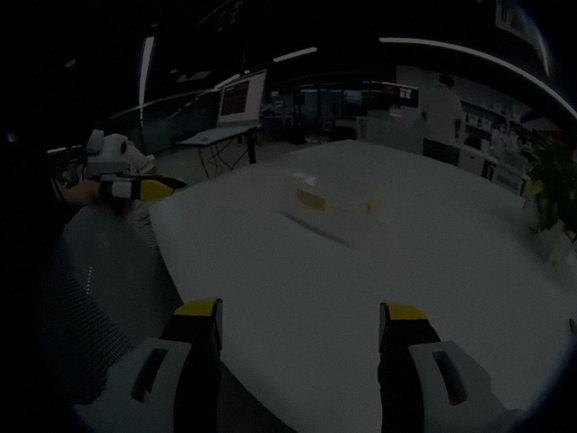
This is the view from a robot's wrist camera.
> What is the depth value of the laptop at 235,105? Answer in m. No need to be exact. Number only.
0.7
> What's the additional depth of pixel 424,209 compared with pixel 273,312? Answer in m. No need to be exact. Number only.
0.2
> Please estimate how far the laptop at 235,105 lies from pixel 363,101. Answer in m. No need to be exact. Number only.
4.8
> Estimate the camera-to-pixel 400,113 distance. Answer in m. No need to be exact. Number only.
2.4
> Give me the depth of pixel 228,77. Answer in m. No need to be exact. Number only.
4.1
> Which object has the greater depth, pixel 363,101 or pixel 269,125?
pixel 269,125
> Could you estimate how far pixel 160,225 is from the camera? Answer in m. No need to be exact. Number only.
0.4
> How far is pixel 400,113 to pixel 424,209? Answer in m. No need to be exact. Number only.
3.0
